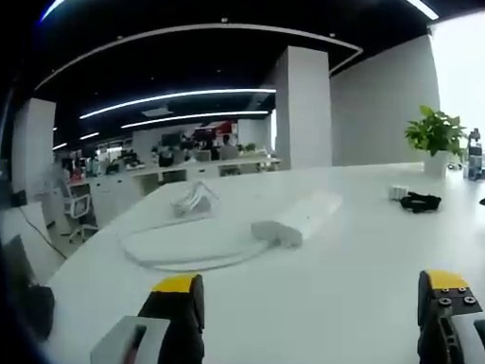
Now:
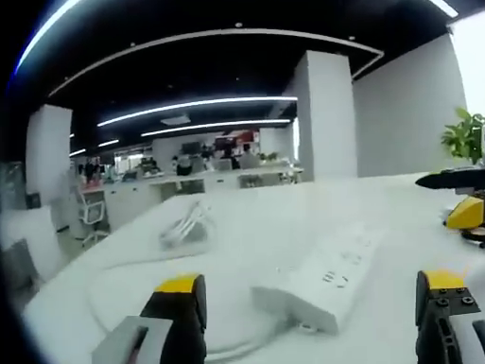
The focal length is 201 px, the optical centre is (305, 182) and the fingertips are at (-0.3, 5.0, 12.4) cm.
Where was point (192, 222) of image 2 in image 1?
[199, 196]
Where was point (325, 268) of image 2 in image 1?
[299, 213]
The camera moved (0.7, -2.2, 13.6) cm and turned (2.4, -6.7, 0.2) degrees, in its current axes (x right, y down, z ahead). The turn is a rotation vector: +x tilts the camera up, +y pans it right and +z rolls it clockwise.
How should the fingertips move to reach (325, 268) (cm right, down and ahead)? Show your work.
In image 1: (299, 213)
Lens distortion: too large to triangulate
Depth ≈ 19.0 cm
Right of the camera ≈ 2.0 cm
Down from the camera ≈ 8.7 cm
From the fingertips = (right, down, depth) - fingertips = (2.0, 8.7, 19.0) - (-0.3, 5.0, 12.4) = (2.3, 3.7, 6.6) cm
Between the fingers? no
